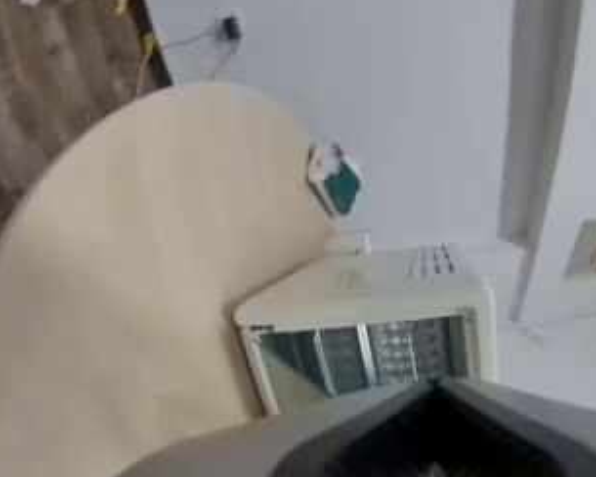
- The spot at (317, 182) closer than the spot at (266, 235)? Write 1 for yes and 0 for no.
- 0
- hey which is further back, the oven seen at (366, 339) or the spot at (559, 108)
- The spot at (559, 108).
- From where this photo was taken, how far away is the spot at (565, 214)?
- 822 millimeters.
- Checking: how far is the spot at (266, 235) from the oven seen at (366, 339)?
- 249 millimeters.
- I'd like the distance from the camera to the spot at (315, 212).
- 608 millimeters.
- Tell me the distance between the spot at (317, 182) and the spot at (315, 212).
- 66 millimeters.
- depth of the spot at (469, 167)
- 973 millimeters.
